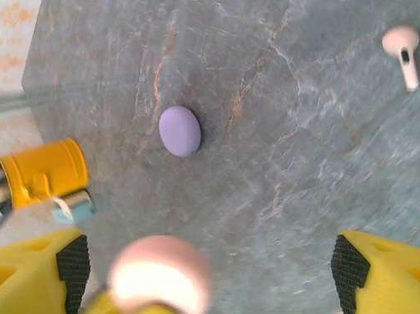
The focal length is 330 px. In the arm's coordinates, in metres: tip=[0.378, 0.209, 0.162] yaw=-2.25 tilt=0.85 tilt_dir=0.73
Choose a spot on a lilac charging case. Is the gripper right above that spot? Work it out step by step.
Lilac charging case: at (180, 131)
Going straight down, the gripper lands at: (399, 128)
Gap right in the image ≈ -0.173 m
Gap up in the image ≈ -0.042 m
Image right, in the arm's axes = (cos(yaw), sin(yaw)) = (cos(-2.25), sin(-2.25)) = (-0.628, -0.778)
Image up, in the arm's axes = (-sin(yaw), cos(yaw)) = (0.778, -0.628)
Move = gap right × image right + gap up × image up = -0.173 × (-0.628, -0.778) + (-0.042) × (0.778, -0.628) = (0.076, 0.161) m
Target = tip + move = (0.378, 0.209) + (0.076, 0.161) = (0.454, 0.370) m
Length of the move = √(0.076² + 0.161²) = 0.178 m
Lined up (within 0.02 m)? 0.178 ≥ 0.02, so no
